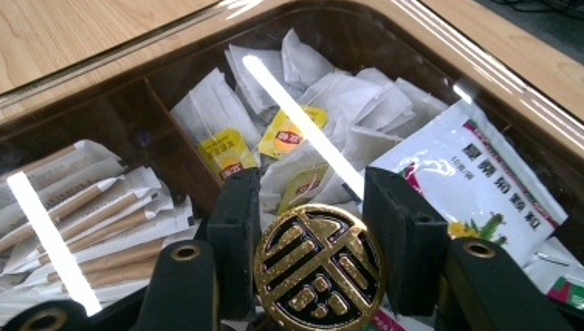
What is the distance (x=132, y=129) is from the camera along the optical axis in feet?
0.58

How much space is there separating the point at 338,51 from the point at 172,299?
0.19 m

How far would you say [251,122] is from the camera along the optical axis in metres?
0.17

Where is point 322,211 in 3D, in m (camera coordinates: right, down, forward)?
(0.008, 0.012, 0.088)

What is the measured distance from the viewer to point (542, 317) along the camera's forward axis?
0.166 feet

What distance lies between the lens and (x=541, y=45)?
28.2cm

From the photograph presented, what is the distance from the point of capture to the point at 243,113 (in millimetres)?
171

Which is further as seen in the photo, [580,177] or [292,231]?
[580,177]

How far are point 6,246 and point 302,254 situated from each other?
5.06 inches

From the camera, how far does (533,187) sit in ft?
0.48

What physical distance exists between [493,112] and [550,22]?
1634 mm

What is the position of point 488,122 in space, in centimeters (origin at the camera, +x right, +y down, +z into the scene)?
(9.1, -2.0, 15.7)

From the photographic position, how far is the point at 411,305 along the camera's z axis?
0.249 feet

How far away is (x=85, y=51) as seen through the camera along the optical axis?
9.91 inches

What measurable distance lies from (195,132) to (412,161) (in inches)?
4.17

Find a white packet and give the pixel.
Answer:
[471, 174]

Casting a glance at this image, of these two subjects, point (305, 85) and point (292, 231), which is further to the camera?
point (305, 85)

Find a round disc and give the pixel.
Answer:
(318, 269)

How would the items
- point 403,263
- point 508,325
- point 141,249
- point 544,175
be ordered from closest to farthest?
point 508,325 → point 403,263 → point 141,249 → point 544,175
